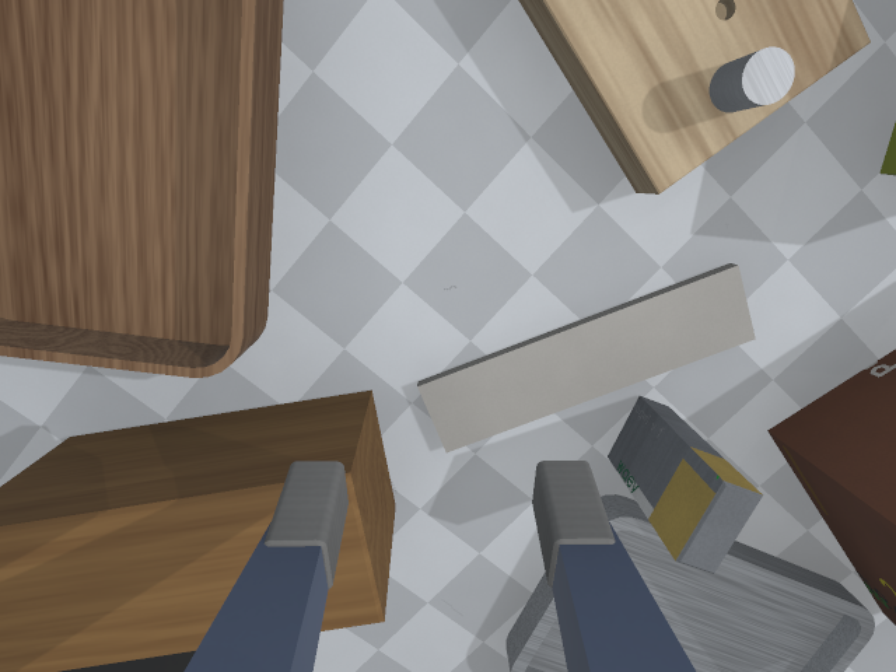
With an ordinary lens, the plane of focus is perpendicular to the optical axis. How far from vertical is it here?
about 74 deg
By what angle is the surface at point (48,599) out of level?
about 0 deg
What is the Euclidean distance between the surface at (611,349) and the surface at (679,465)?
about 45 mm
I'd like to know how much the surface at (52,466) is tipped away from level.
about 90 deg
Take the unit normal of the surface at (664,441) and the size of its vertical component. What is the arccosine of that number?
about 90 deg
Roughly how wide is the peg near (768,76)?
about 14 mm
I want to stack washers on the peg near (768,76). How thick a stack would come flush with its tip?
about 17 mm
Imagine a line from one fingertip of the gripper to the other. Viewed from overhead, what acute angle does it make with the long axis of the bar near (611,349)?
about 21 deg
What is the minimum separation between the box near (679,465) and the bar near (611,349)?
about 7 mm
